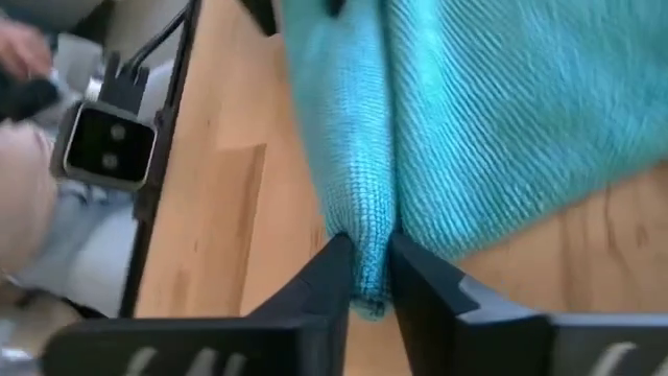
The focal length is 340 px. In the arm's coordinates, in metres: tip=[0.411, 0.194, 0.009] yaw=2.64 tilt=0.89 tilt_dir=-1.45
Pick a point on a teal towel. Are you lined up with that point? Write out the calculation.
Teal towel: at (481, 104)
Where the gripper would land if lowered vertically: (388, 251)
Error right in the image ≈ 0.039 m
Error up in the image ≈ 0.041 m
Image right, in the arm's axes = (cos(yaw), sin(yaw)) = (cos(2.64), sin(2.64)) = (-0.877, 0.481)
Image up, in the arm's axes = (-sin(yaw), cos(yaw)) = (-0.481, -0.877)
Move = error right * image right + error up * image up = 0.039 * (-0.877, 0.481) + 0.041 * (-0.481, -0.877) = (-0.054, -0.017) m
Goal = tip + move = (0.411, 0.194) + (-0.054, -0.017) = (0.357, 0.177) m
Distance to move = sqrt((-0.054)^2 + (-0.017)^2) = 0.057 m
Lined up (within 0.02 m)? 0.057 >= 0.02, so no
